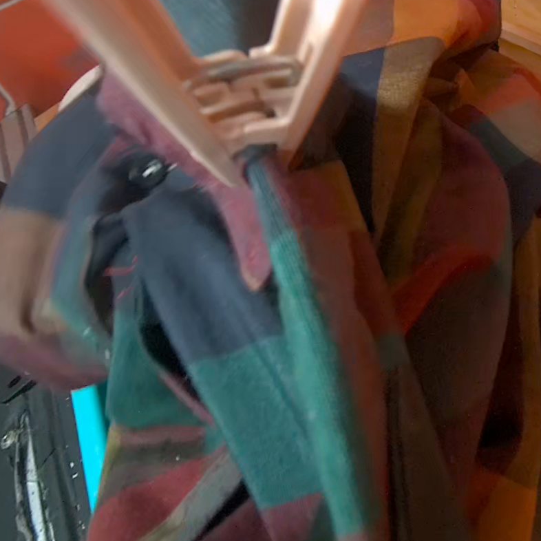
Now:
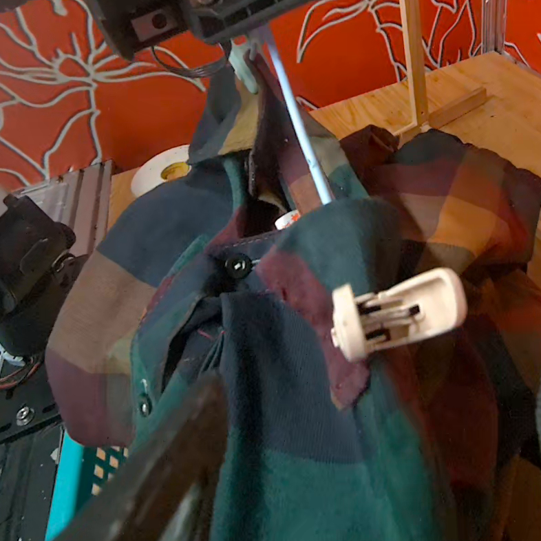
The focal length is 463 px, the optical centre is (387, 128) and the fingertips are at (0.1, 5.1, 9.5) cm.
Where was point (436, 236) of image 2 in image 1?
[395, 37]
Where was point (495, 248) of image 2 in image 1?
[465, 34]
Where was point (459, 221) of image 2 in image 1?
[417, 15]
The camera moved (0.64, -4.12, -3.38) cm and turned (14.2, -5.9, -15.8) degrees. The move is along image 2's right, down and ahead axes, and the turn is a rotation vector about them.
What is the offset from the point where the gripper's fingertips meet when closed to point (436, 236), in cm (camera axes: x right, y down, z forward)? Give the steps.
Same point in image 1: (395, 37)
Lens distortion: small, but non-square pixels can throw off triangulation
Depth ≈ 27.8 cm
Right of the camera ≈ 2.9 cm
Down from the camera ≈ 6.0 cm
From the fingertips = (right, down, depth) - fingertips = (2.9, 6.0, 27.8) - (0.1, 5.1, 9.5) = (2.8, 0.9, 18.3) cm
Between the fingers? no
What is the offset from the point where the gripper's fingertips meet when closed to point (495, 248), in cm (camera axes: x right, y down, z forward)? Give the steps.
Same point in image 1: (465, 34)
Lens distortion: small, but non-square pixels can throw off triangulation
Depth ≈ 28.7 cm
Right of the camera ≈ 6.7 cm
Down from the camera ≈ 6.9 cm
From the fingertips = (right, down, depth) - fingertips = (6.7, 6.9, 28.7) - (0.1, 5.1, 9.5) = (6.6, 1.8, 19.2) cm
Between the fingers? no
